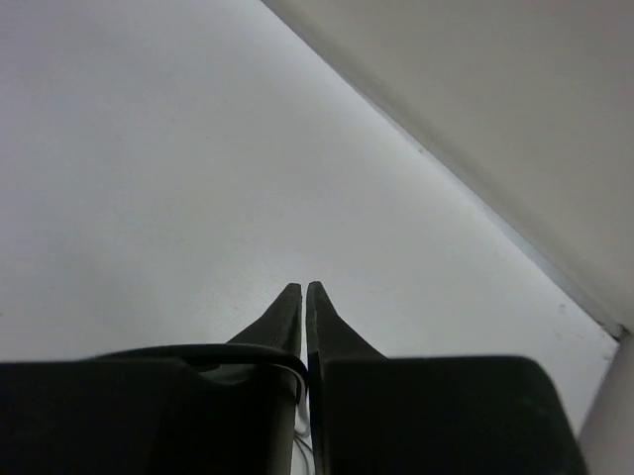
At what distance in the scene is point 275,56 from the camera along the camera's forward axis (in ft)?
1.695

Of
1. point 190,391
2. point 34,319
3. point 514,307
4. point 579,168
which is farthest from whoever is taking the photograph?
point 514,307

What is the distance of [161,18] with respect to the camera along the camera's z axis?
19.00 inches

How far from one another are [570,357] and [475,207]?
25.4 centimetres

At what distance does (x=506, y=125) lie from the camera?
18.05 inches

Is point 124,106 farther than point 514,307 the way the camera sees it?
No

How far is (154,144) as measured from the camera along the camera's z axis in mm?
449

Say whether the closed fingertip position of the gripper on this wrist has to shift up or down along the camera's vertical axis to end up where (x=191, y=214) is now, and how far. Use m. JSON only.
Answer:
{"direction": "up", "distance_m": 0.049}

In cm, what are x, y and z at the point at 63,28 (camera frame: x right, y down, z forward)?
(-29.4, -24.5, 44.6)

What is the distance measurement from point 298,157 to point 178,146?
14.4 cm

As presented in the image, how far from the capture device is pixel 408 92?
515 millimetres

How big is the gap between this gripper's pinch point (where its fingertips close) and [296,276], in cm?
31.9

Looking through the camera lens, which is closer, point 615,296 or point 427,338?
point 427,338

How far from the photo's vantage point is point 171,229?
1.433 ft

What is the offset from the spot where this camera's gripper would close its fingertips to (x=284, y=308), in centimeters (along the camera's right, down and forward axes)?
(-0.5, 0.1, -3.4)

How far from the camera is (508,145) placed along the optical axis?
48.1 cm

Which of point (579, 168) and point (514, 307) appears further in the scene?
point (514, 307)

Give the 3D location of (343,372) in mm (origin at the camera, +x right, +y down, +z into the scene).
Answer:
(2, 11, 33)

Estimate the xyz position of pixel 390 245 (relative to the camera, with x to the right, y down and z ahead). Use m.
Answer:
(0.093, 0.007, 0.509)

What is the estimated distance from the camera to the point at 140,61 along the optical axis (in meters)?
0.464

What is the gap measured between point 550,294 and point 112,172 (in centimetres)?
60.2

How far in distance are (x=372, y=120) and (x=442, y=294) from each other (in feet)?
0.834

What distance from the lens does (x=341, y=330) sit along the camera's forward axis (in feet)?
0.316

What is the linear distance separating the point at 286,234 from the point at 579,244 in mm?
404

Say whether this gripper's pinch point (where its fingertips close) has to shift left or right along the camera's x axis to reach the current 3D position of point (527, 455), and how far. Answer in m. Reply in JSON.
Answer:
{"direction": "right", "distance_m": 0.021}

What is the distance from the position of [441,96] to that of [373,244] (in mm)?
204

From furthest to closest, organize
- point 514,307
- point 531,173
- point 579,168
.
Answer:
point 514,307
point 531,173
point 579,168
